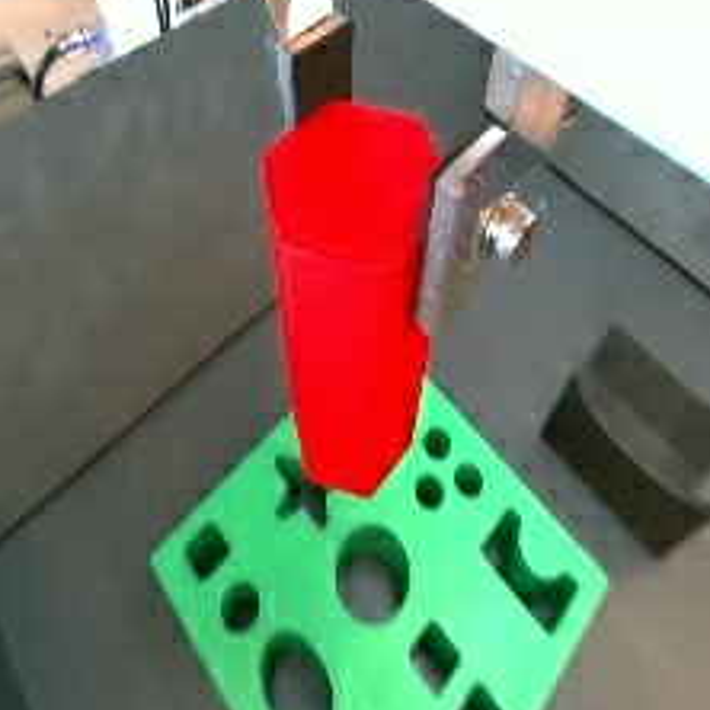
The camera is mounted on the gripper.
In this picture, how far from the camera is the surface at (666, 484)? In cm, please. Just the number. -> 38.0
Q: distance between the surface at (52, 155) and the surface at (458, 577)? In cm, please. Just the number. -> 39.2
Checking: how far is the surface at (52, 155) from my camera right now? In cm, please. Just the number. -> 38.5
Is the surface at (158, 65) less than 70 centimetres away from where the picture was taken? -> Yep
